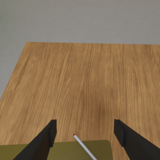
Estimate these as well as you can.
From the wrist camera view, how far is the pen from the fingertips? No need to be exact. About 28 cm.
